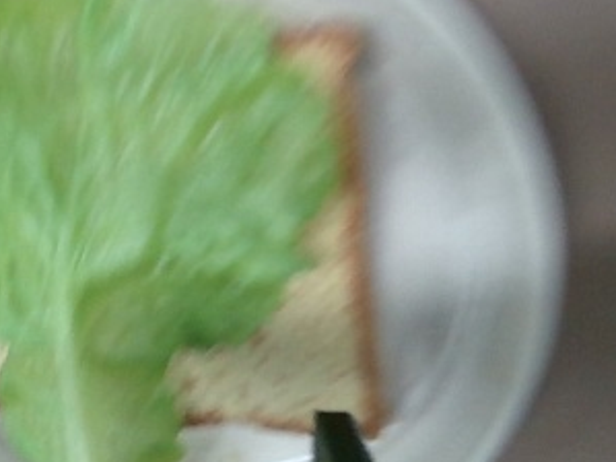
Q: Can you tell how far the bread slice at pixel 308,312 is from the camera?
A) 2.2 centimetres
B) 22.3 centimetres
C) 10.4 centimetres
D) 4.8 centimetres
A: B
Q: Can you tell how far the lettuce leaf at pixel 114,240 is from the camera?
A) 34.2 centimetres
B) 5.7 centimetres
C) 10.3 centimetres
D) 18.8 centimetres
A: D
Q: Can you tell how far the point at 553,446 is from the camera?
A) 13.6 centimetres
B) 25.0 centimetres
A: B
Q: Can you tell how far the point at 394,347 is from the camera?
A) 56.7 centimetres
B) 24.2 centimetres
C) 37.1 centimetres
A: B
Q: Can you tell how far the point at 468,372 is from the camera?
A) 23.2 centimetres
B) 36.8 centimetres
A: A
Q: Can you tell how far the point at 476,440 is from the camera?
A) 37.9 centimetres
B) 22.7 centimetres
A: B
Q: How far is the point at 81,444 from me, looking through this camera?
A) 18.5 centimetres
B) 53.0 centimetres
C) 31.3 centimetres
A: A
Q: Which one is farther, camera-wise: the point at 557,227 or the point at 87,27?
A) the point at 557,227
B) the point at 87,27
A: A
